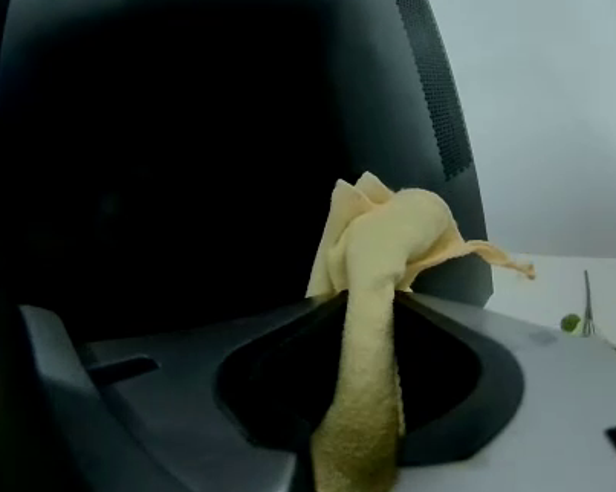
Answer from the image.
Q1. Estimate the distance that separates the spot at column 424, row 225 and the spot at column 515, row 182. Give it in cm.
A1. 44.3 cm

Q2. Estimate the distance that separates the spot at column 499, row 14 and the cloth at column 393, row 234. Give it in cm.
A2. 52.3 cm

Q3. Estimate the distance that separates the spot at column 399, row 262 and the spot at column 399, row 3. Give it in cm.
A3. 22.8 cm

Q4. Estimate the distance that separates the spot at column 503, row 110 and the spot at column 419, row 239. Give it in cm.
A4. 44.8 cm

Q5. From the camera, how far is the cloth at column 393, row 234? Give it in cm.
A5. 10.6 cm

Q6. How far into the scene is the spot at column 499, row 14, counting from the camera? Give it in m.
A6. 0.187 m

